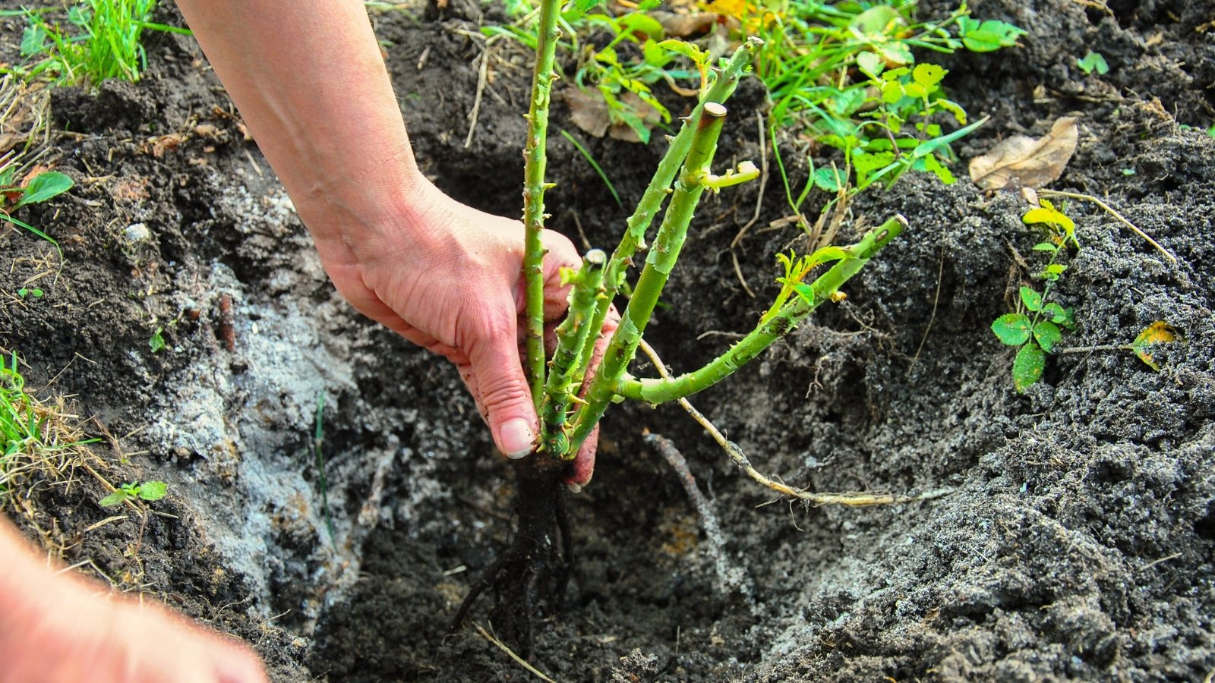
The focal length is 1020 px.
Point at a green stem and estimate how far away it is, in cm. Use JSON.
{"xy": [653, 272], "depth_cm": 45.9}
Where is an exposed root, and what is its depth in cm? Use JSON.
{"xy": [779, 485], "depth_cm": 54.7}
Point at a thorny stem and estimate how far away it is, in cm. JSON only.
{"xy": [664, 186], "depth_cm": 45.9}
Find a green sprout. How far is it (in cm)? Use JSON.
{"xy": [1038, 304], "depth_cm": 54.5}
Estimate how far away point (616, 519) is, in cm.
72.2
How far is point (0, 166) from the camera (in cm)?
60.5
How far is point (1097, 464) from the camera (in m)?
0.473
